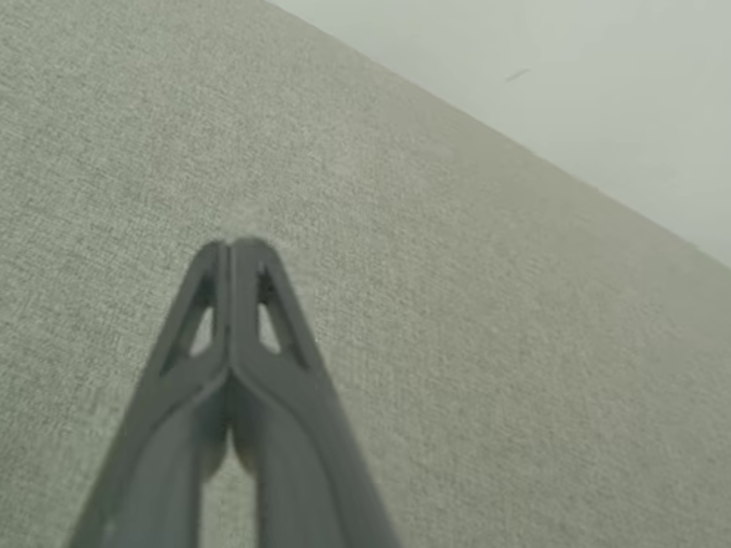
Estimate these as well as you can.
Tell me the distance from the camera to the surface at <301, 34>. Report lengths in m. Just the number. -> 0.414
Ranking the surface at <681, 189> and the surface at <672, 343> by distance from the camera, which comes out farther? -> surface at <681, 189>
how far behind the surface at <554, 299>, depth-wise, is the surface at <650, 125>? Report lengths in m. Just the number. -> 0.368
